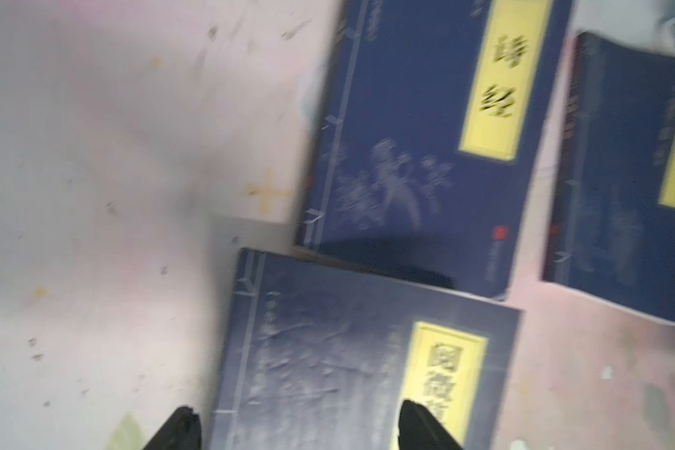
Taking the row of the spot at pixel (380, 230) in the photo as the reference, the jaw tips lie below it.
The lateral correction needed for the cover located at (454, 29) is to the right.
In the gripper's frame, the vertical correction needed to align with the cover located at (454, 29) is 9.6 cm up.
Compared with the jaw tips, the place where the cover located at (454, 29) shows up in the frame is higher.
